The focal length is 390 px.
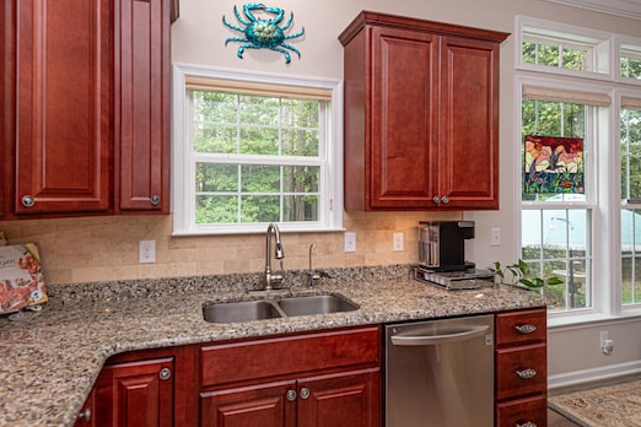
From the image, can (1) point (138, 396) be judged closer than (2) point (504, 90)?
Yes

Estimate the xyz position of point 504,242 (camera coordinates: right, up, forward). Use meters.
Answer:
(1.32, -0.20, 2.90)

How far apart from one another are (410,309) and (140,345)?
120cm

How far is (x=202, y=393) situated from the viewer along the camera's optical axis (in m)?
1.55

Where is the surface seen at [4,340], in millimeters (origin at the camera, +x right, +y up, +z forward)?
(-1181, -474, 1391)

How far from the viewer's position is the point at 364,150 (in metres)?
2.17

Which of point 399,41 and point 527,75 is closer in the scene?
point 399,41

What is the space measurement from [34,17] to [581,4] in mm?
3674

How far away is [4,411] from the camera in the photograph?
3.09 feet

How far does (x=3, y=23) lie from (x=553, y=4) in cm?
352

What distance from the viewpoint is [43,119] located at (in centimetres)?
141

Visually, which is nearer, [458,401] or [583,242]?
[458,401]

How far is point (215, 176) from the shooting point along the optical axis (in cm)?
229

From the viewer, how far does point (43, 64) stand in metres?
1.40

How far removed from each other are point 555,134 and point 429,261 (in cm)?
159

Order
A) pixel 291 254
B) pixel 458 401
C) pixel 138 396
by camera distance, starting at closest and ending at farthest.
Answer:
pixel 138 396 < pixel 458 401 < pixel 291 254

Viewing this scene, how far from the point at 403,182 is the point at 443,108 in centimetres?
50

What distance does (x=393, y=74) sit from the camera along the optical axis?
2.18 meters

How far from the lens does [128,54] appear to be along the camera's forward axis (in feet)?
5.49

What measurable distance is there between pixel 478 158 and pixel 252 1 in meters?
1.64

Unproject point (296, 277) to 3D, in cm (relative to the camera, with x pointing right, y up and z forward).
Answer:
(-15, -39, 234)

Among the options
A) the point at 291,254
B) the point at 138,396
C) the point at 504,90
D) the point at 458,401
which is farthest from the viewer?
the point at 504,90

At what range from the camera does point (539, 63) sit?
9.95 feet
